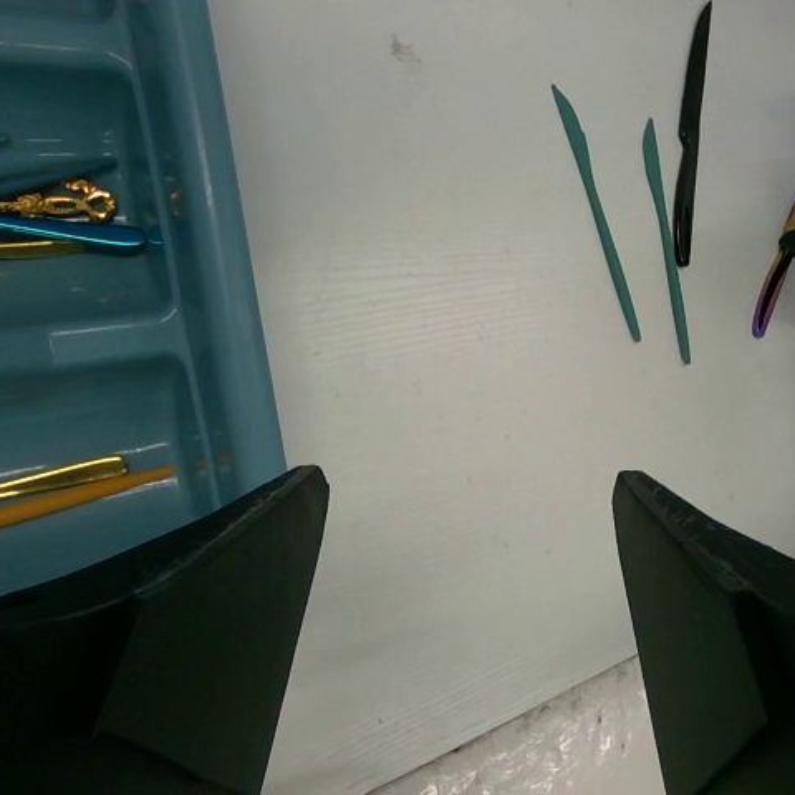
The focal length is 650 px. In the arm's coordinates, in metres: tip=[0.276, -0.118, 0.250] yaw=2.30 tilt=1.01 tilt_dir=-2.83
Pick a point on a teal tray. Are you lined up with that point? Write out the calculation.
Teal tray: pixel (244, 332)
Going straight down, the gripper lands at: (251, 440)
Gap right in the picture ≈ -0.022 m
Gap up in the picture ≈ 0.047 m
Picture right, in the arm's axes = (cos(yaw), sin(yaw)) = (cos(2.30), sin(2.30)) = (-0.666, 0.746)
Picture up, in the arm's axes = (-sin(yaw), cos(yaw)) = (-0.746, -0.666)
Move = gap right × picture right + gap up × picture up = -0.022 × (-0.666, 0.746) + 0.047 × (-0.746, -0.666) = (-0.020, -0.048) m
New position = tip + move = (0.276, -0.118) + (-0.020, -0.048) = (0.256, -0.166) m
Distance to move = √((-0.020)² + (-0.048)²) = 0.052 m
Lined up (within 0.02 m)? 0.052 ≥ 0.02, so no
